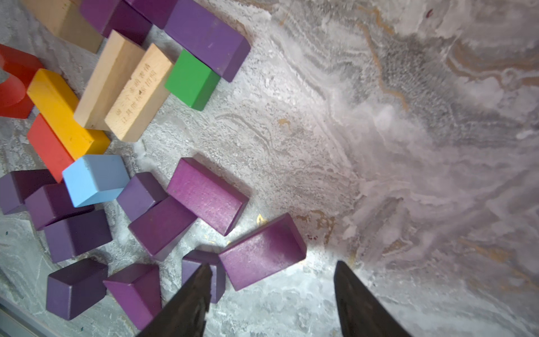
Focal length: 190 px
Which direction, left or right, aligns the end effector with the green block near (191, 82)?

Left

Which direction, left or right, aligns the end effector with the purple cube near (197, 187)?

Left

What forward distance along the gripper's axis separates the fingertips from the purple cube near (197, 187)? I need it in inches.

About 2 in

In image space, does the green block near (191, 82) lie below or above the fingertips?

Above

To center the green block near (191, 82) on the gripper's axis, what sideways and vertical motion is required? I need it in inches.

Left by 2 in, up by 3 in

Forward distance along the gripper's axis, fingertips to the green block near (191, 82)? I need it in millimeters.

About 87 mm

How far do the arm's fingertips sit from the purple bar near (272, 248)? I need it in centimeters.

About 4 cm

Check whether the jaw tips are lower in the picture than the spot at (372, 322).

No

